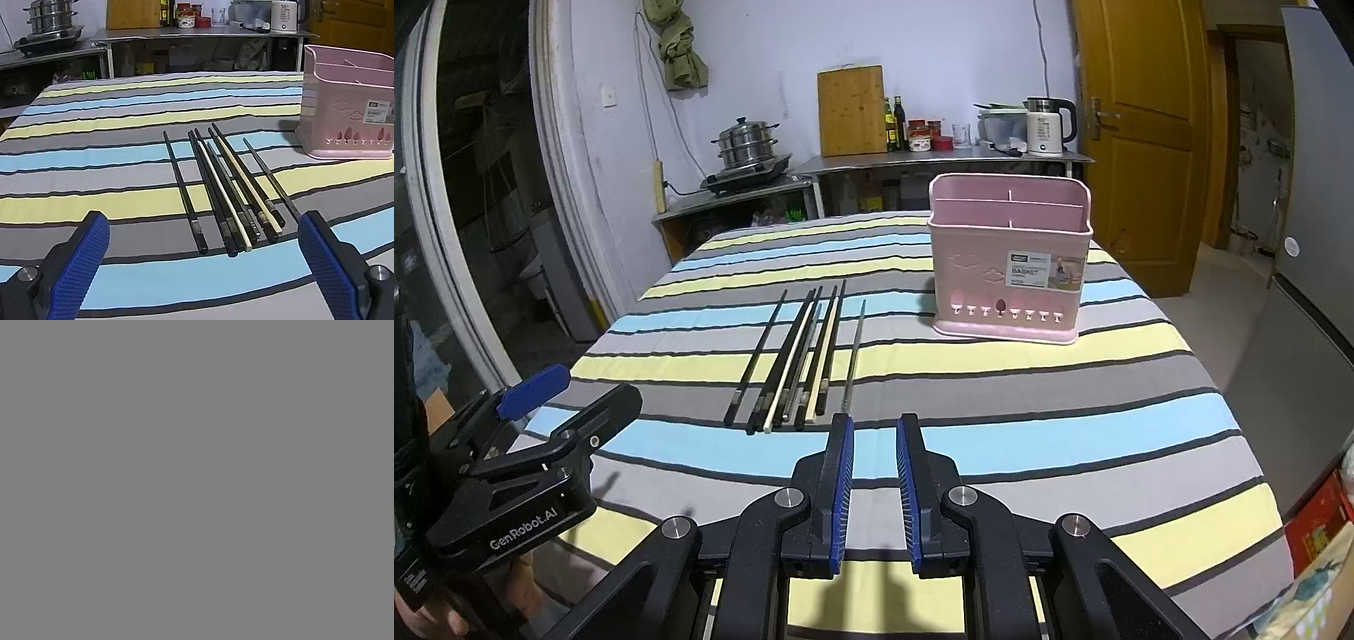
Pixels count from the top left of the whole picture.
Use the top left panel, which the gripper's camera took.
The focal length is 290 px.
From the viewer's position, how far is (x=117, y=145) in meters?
0.403

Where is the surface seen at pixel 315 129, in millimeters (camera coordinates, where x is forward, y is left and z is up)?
(358, -158, 39)

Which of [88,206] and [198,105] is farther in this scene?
[198,105]

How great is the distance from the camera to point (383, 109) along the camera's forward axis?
12.80 inches

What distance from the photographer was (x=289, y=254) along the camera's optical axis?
238 millimetres

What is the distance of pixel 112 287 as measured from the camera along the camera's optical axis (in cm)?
21.0

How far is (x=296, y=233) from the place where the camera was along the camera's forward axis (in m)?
0.258

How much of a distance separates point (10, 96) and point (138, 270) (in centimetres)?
149.6

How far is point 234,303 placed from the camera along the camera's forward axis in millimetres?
199

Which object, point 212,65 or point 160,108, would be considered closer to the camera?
point 160,108

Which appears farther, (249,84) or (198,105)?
(249,84)

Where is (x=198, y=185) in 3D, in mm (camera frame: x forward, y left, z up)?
(325, -2, -29)

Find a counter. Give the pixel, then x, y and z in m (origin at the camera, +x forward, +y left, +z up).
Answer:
(184, 32), at (1.311, 0.062, 0.621)

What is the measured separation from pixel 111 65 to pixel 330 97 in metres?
1.170

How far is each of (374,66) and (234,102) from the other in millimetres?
267

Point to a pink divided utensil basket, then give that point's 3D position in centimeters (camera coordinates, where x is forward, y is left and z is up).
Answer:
[353,109], at (33.0, -20.4, 6.3)

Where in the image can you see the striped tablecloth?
[115,193]

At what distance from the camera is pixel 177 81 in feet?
2.154

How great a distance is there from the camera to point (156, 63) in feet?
5.299

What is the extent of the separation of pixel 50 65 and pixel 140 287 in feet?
4.640
